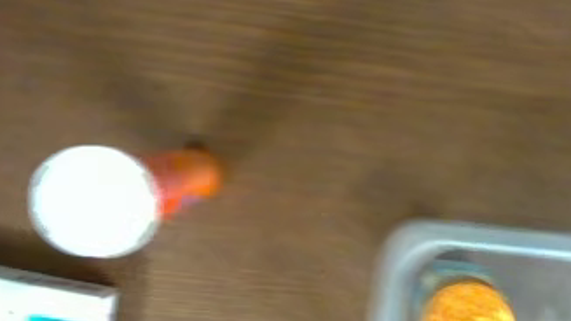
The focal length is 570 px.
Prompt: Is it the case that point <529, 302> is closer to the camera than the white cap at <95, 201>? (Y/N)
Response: N

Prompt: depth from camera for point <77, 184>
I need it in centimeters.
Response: 17.8 cm

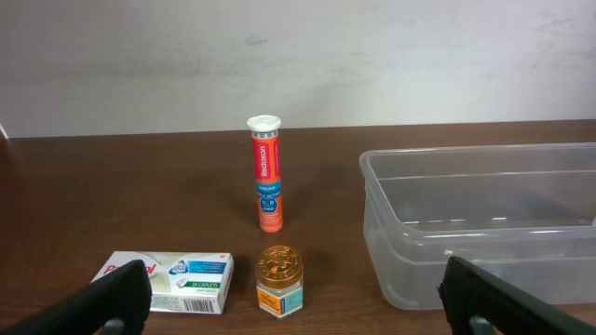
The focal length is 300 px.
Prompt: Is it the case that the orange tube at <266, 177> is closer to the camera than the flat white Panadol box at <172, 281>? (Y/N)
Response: N

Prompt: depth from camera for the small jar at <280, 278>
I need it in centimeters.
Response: 24.0 cm

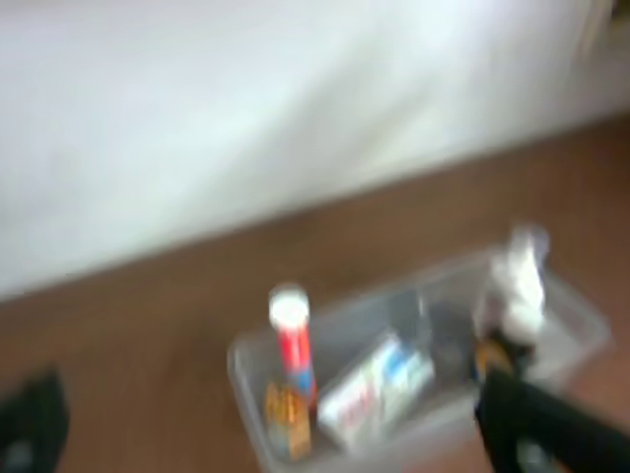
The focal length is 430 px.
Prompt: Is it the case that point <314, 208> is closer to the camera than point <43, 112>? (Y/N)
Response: N

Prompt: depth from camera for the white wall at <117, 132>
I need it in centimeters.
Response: 53.4 cm

